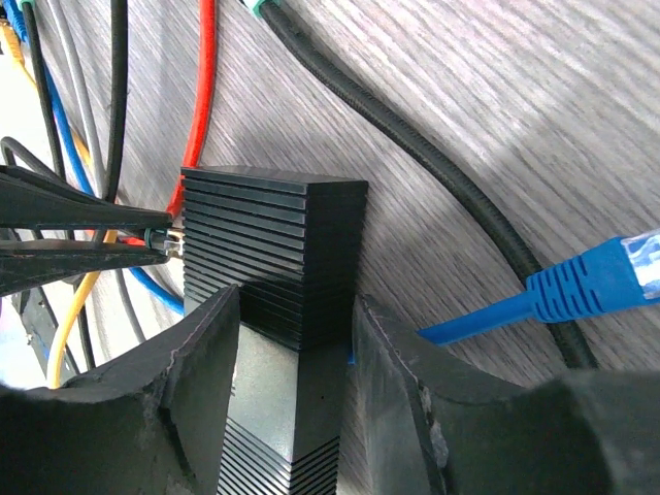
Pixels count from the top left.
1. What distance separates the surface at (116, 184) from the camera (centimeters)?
22.3 cm
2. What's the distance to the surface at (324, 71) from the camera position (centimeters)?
13.7 cm
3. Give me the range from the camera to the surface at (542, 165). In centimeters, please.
10.8 cm
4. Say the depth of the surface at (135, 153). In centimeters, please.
24.1 cm
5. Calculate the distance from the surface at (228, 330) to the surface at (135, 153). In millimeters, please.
160 mm
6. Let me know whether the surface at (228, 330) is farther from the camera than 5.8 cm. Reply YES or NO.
YES
